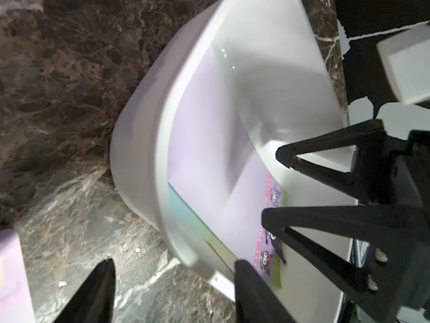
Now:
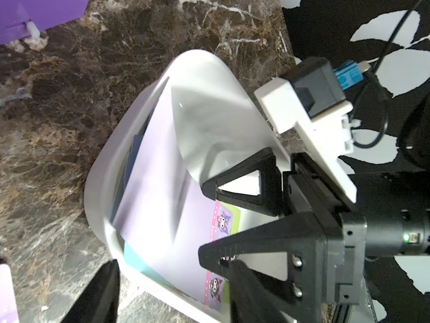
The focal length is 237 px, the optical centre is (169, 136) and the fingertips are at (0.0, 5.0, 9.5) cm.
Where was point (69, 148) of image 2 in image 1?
[92, 87]
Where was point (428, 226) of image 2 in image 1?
out of view
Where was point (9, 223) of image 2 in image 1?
[16, 177]
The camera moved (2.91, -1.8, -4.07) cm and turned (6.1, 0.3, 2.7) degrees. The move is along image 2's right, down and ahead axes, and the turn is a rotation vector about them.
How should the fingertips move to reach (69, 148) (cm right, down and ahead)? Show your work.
In image 1: (92, 87)
Lens distortion: small, but non-square pixels can throw off triangulation
Depth ≈ 17.8 cm
Right of the camera = (x - centre x) * depth / focal length = (69 - 169) * 17.8 / 237 = -7.5 cm
Down from the camera = (y - centre y) * depth / focal length = (148 - 136) * 17.8 / 237 = 0.9 cm
Offset = (right, down, depth) - fingertips = (-7.5, 0.9, 17.8) - (0.0, 5.0, 9.5) = (-7.5, -4.1, 8.3) cm
Between the fingers? no
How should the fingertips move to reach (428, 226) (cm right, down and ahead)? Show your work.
In image 1: out of view, so can't triangulate
Depth ≈ 15.2 cm
Right of the camera ≈ 16.7 cm
Down from the camera ≈ 5.4 cm
Offset = (right, down, depth) - fingertips = (16.7, 5.4, 15.2) - (0.0, 5.0, 9.5) = (16.7, 0.4, 5.7) cm
Between the fingers? no
